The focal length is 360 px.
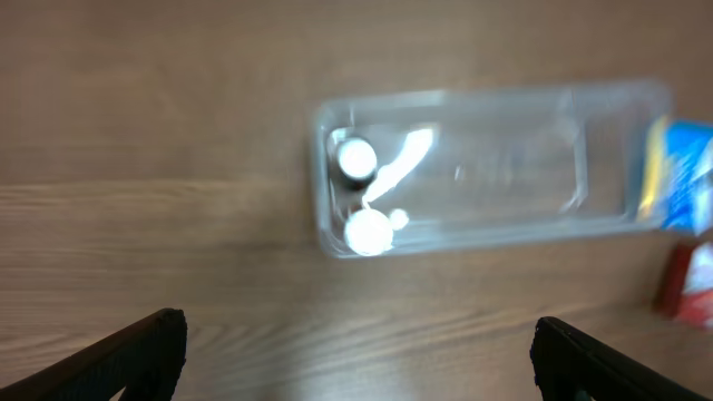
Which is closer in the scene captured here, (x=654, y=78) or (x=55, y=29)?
(x=55, y=29)

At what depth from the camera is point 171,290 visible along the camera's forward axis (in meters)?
0.39

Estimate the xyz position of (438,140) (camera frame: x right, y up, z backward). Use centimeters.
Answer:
(9.1, 6.9, -41.1)

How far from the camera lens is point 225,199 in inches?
15.48

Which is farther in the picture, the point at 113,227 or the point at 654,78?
the point at 654,78

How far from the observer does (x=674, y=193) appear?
0.40 meters

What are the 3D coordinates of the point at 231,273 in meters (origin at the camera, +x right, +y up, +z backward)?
(-0.138, -0.079, -0.395)

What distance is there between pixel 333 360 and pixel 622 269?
0.36 meters

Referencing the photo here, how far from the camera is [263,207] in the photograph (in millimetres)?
397

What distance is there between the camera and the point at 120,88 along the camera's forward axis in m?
0.38

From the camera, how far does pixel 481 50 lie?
1.357 ft

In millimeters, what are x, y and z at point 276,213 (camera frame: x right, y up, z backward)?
(-89, -13, -398)

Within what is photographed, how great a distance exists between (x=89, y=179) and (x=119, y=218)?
5.2 cm

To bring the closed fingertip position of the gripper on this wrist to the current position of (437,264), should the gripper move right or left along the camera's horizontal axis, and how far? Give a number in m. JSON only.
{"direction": "right", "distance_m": 0.092}

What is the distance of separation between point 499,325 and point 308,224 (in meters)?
0.25

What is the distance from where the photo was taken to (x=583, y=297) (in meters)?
0.43

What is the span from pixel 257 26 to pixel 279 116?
3.98 inches

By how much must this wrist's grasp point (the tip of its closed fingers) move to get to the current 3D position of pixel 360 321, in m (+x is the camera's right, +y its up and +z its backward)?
(0.004, -0.101, -0.312)

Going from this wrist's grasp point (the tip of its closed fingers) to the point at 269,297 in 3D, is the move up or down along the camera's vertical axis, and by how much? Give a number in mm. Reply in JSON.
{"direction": "down", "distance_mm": 73}

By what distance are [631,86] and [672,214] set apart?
0.515 ft

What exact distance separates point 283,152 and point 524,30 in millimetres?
311

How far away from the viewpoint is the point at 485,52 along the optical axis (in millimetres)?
414

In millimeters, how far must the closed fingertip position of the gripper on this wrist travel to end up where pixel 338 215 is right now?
308

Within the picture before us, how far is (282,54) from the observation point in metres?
0.40

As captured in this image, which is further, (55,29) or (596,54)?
(596,54)
